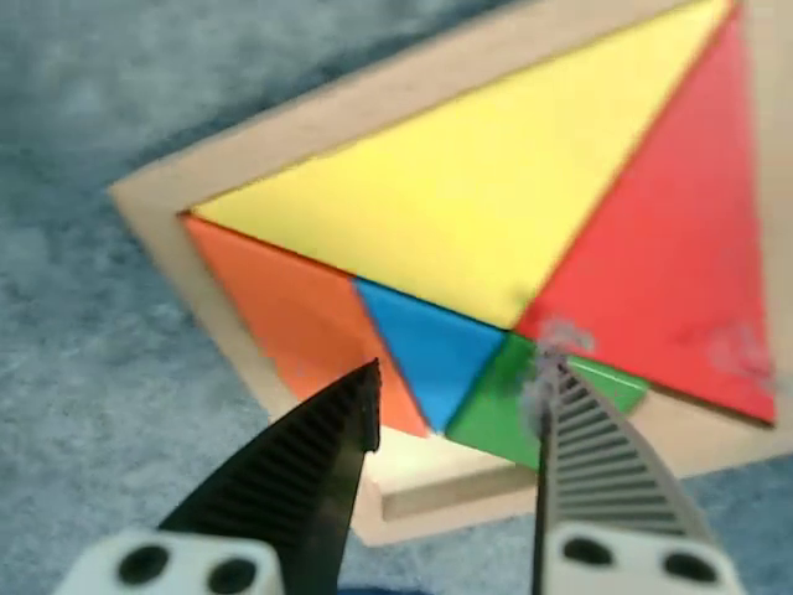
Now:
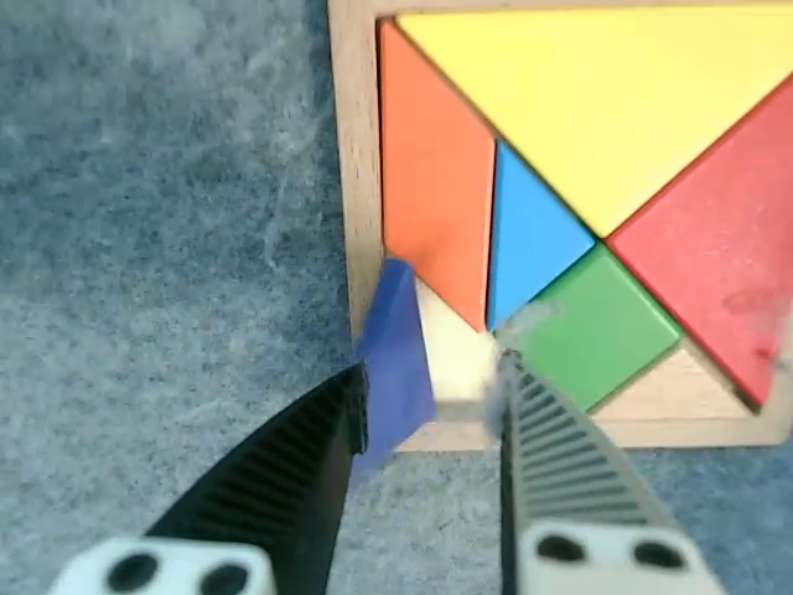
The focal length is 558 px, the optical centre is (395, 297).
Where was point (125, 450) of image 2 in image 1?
hidden
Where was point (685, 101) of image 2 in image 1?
[535, 172]
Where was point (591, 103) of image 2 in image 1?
[431, 213]
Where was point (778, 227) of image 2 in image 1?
[712, 253]
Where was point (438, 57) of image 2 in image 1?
[250, 231]
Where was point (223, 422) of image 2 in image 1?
hidden
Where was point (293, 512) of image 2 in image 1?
on the gripper
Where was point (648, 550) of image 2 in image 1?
on the gripper
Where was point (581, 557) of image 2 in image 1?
on the gripper
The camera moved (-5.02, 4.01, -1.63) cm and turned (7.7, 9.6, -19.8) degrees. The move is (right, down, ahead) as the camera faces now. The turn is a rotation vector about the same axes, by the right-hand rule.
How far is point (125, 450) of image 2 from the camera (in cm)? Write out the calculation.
Same point in image 1: hidden, so can't triangulate
Depth: about 17.3 cm
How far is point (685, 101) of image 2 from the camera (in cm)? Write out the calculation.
Same point in image 1: (535, 172)
Lens distortion: small
Without the rotation = (535, 172) rotated by (-7.7, -9.6, 19.8) degrees = (459, 287)
Parallax in x = 459 - 685 = -226 px
Pixels from centre = 459 - 395 = 64 px
Depth = (focal length * move right - pixels from centre * move ahead) / parallax = (558 * (-5.02) - 64 * (-1.63)) / (-226) = (-2801.16 - (-104.32)) / (-226) = -2696.84 / (-226) = 11.9 cm
